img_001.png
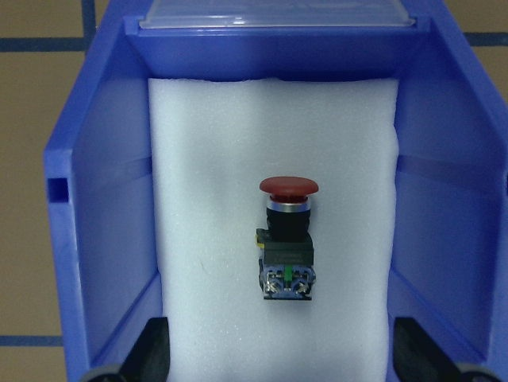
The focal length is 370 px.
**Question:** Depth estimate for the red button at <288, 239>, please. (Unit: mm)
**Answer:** around 242 mm

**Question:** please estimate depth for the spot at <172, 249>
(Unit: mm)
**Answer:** around 265 mm

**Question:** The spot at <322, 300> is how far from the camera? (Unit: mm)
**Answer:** around 271 mm

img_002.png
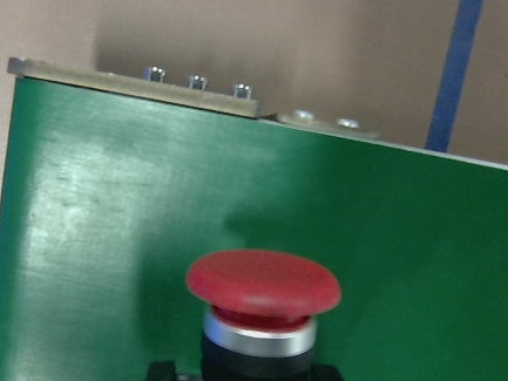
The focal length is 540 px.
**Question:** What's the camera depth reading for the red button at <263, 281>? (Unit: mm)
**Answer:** around 147 mm

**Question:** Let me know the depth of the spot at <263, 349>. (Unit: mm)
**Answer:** around 140 mm

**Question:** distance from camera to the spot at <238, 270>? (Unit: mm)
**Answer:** around 153 mm

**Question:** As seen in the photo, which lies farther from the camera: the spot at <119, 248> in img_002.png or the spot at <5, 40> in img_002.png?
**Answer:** the spot at <5, 40> in img_002.png

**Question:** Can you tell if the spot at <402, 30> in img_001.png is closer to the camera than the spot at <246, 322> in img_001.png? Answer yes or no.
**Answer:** yes

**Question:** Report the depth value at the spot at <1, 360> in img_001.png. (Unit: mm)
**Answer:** around 304 mm

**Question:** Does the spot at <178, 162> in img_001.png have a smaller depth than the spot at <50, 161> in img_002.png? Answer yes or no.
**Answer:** no

